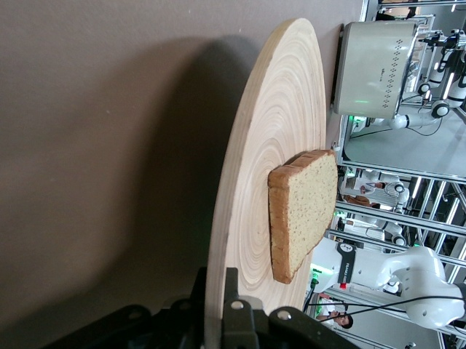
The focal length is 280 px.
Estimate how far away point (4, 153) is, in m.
0.086
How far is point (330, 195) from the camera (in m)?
0.320
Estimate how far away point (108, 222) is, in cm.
12.9
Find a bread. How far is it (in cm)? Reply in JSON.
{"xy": [301, 185], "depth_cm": 24.4}
